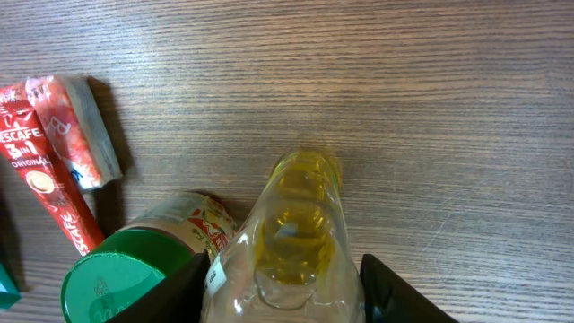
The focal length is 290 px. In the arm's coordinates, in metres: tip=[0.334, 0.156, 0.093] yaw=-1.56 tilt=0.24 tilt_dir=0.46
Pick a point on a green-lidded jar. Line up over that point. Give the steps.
Green-lidded jar: at (144, 252)
Going straight down, the gripper lands at: (301, 180)
Gap right in the image ~ -0.067 m
Gap up in the image ~ -0.015 m
Image right, in the arm's axes = (cos(yaw), sin(yaw)) = (cos(-1.56), sin(-1.56)) = (0.011, -1.000)
Image up, in the arm's axes = (-sin(yaw), cos(yaw)) = (1.000, 0.011)
Move = gap right * image right + gap up * image up = -0.067 * (0.011, -1.000) + (-0.015) * (1.000, 0.011) = (-0.016, 0.067) m
Goal = tip + move = (0.334, 0.156) + (-0.016, 0.067) = (0.318, 0.223) m
Distance to move = sqrt((-0.016)**2 + 0.067**2) = 0.069 m
Already lined up (within 0.02 m)? 0.069 >= 0.02, so no
